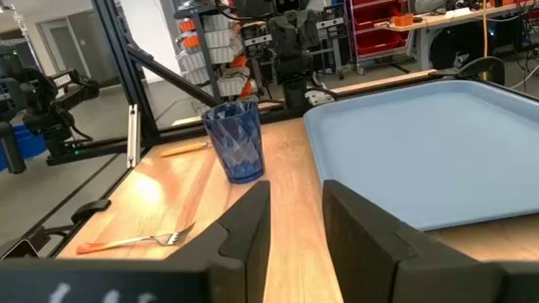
**If you cut the photo in half but wanted to keep the part of the tray @ (x=457, y=152), which half would you keep, right or left?**
right

**In the camera image, which side of the dark-blue translucent tumbler cup, left or right, is the one farther from the gripper?**
left

**If the image centre were the origin and the x-axis pointed right, would the tray @ (x=457, y=152)'s x value be positive or negative?**
positive

